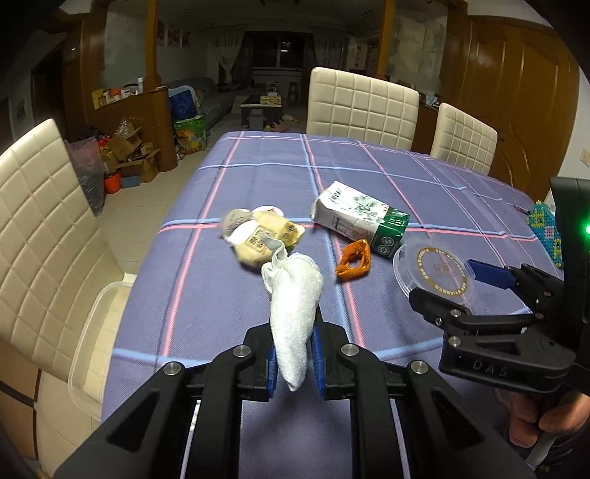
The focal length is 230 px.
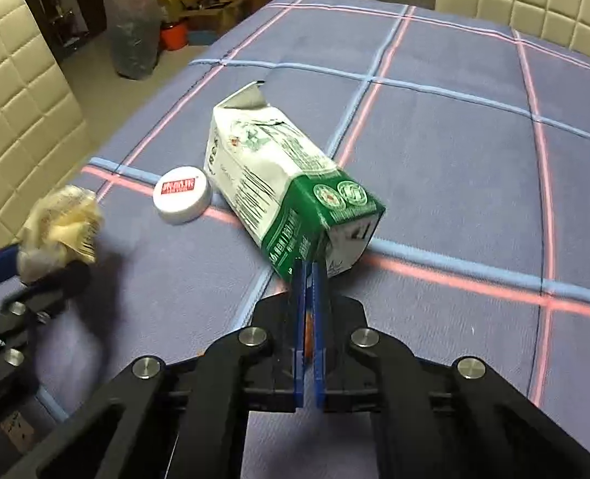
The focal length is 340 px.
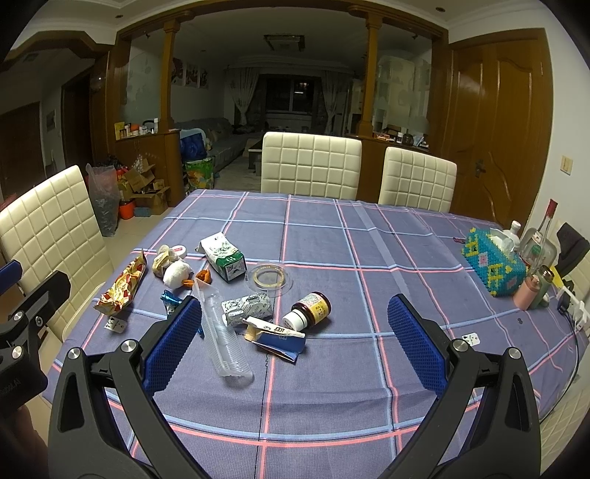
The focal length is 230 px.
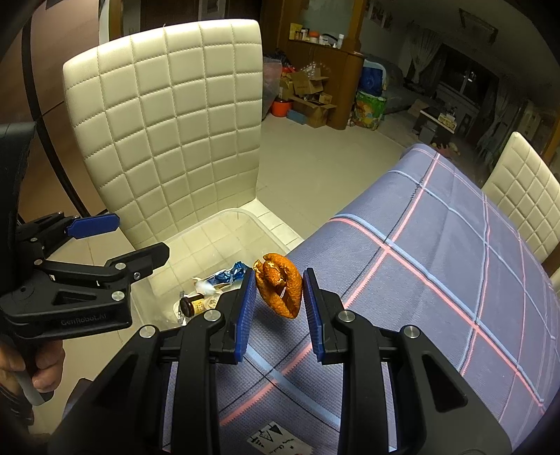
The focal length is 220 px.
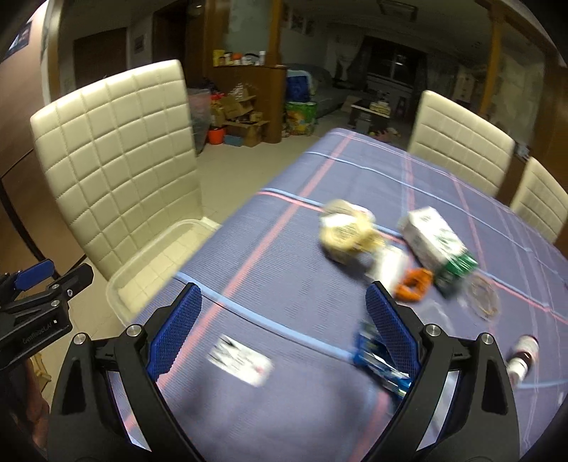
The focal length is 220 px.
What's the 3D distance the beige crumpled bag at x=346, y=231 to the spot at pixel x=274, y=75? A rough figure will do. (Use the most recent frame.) 2.2 meters
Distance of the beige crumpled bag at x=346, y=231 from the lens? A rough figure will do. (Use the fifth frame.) 0.2 meters
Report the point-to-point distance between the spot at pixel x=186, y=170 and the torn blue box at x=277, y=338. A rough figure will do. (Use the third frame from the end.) 2.8 meters
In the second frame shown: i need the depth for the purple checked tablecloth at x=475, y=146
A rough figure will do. 0.2 meters
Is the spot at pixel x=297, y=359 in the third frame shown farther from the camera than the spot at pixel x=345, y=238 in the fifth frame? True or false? true
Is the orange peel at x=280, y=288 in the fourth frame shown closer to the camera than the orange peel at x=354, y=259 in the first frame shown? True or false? true
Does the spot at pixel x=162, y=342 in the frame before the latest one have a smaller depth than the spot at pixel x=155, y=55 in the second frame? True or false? true
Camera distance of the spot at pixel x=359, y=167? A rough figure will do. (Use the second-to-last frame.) 1.7 meters
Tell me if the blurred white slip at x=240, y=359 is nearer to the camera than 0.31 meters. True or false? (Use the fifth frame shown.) true
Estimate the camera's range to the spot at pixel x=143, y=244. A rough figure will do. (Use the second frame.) 0.2 meters
